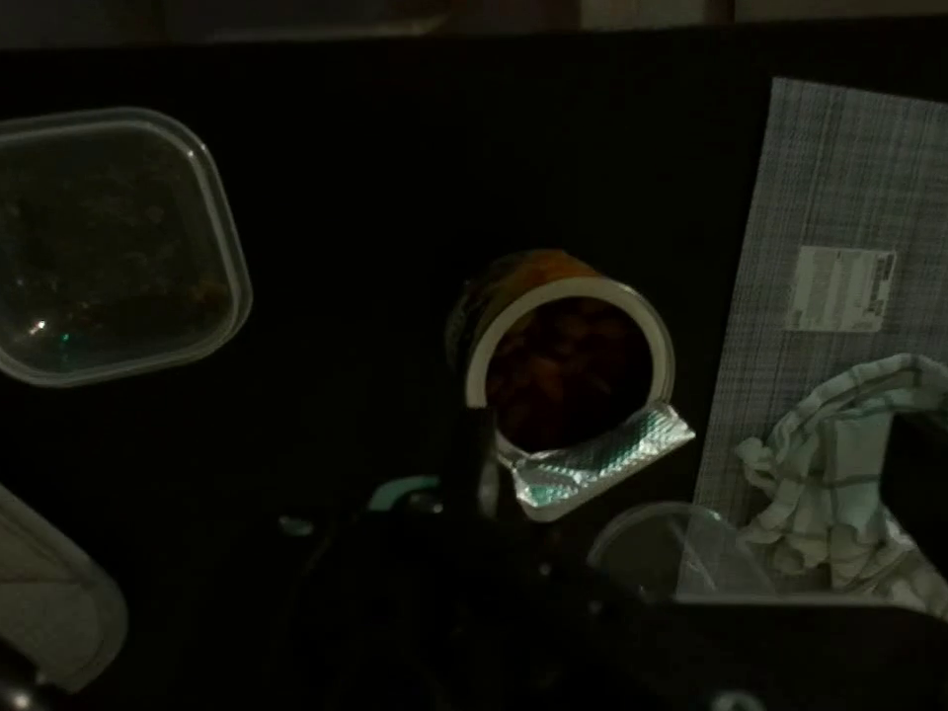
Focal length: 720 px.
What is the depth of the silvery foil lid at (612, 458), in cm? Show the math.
Actual size: about 7.6 cm
Opposite edges: (515, 490), (694, 432)
Size in pixels = sqrt((694 - 515)^2 + (490 - 432)^2) = 188 px
Depth = focal length * actual size / size in pixels = 720 * 7.6 / 188 = 29.1 cm
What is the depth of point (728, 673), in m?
0.072
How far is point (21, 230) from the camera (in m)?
0.261
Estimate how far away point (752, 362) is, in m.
0.378
